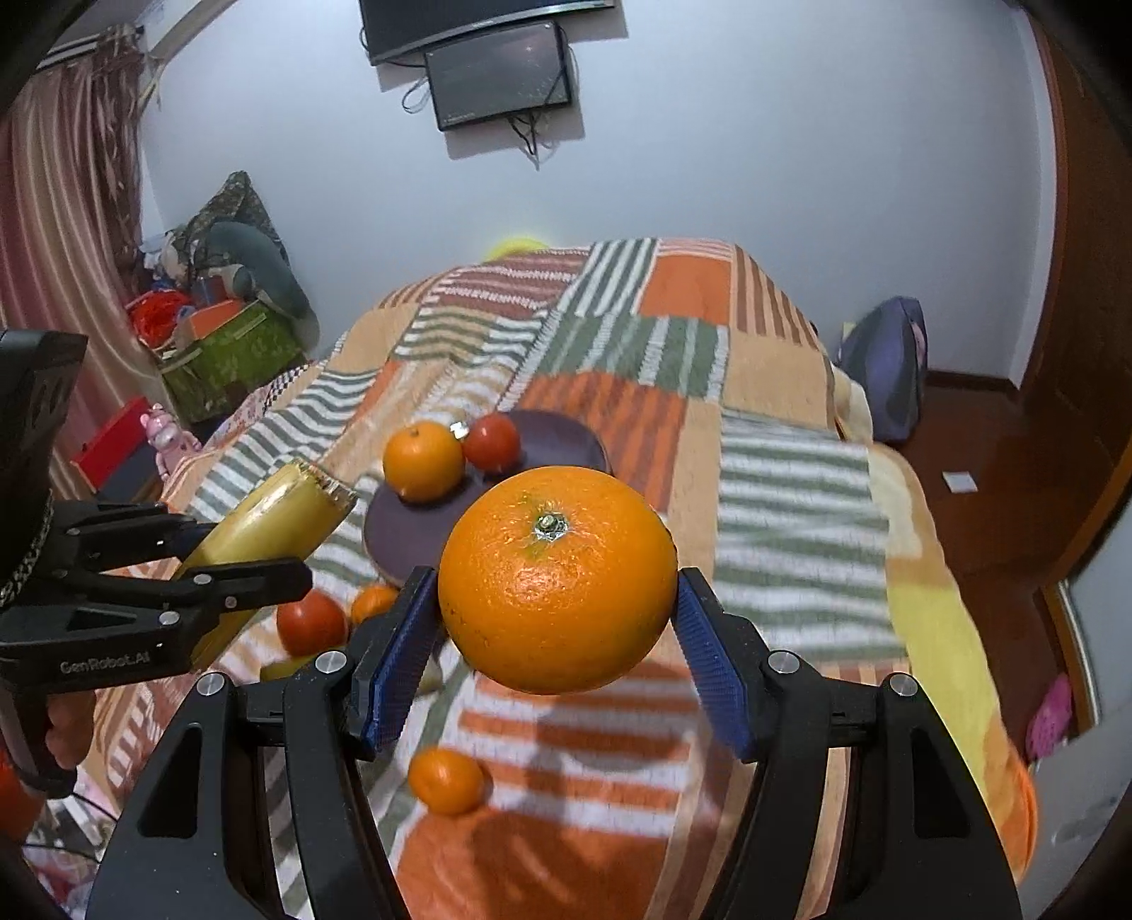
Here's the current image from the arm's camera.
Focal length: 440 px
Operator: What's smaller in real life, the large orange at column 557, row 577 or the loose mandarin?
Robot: the loose mandarin
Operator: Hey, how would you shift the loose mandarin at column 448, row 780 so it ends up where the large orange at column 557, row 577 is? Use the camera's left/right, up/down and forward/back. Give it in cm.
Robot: 4.7 cm to the right, 11.3 cm up, 6.1 cm back
